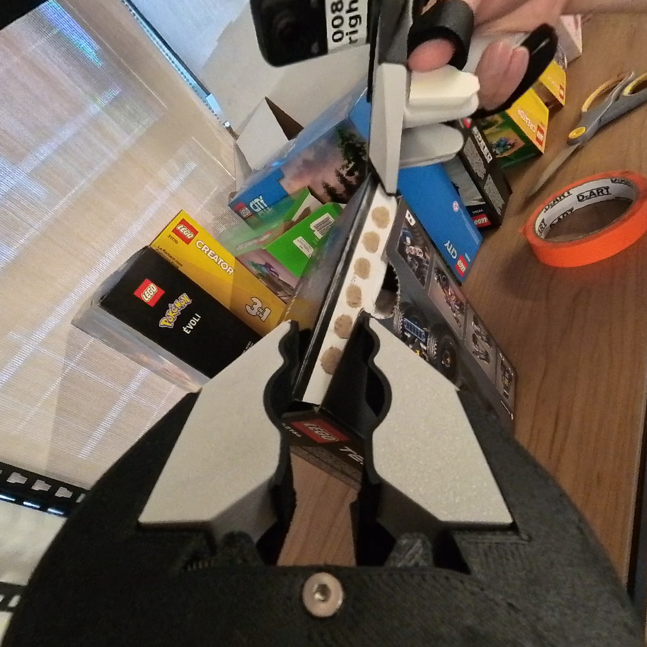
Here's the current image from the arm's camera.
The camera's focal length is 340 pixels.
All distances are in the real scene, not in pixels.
[INFO] distance from the spot at (x=42, y=375) to the spot at (x=600, y=270): 69.7 centimetres
[INFO] depth to the spot at (x=600, y=270): 30.2 centimetres
[INFO] the spot at (x=126, y=166) camera depth: 63.2 centimetres
[INFO] the spot at (x=460, y=268) camera range: 40.6 centimetres
[INFO] more distant of the spot at (x=63, y=161) / the spot at (x=593, y=266): The spot at (x=63, y=161)
[INFO] the spot at (x=108, y=128) vs the spot at (x=42, y=375) nearer camera: The spot at (x=42, y=375)
